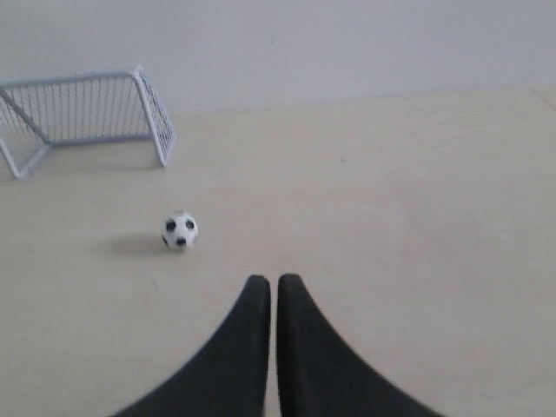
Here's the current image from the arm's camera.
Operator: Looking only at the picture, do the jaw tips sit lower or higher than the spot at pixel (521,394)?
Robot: In the picture, the jaw tips appear higher than the spot at pixel (521,394).
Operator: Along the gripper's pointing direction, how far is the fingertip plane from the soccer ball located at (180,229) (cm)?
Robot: Along where the gripper points, the separation between its tips and the soccer ball located at (180,229) is 27.6 cm.
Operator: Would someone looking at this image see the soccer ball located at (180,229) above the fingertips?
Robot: Yes.
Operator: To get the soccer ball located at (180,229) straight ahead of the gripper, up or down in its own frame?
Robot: In the gripper frame, the vertical direction toward the soccer ball located at (180,229) is down.
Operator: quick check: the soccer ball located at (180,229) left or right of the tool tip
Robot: Relative to the gripper, the soccer ball located at (180,229) is on the left.
